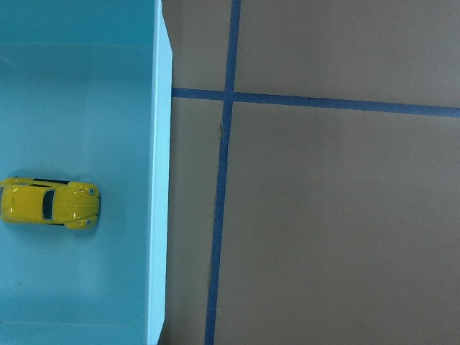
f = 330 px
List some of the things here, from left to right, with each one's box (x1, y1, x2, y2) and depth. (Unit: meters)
- yellow toy car: [0, 178, 100, 229]; 0.333 m
- blue box: [0, 0, 172, 345]; 0.365 m

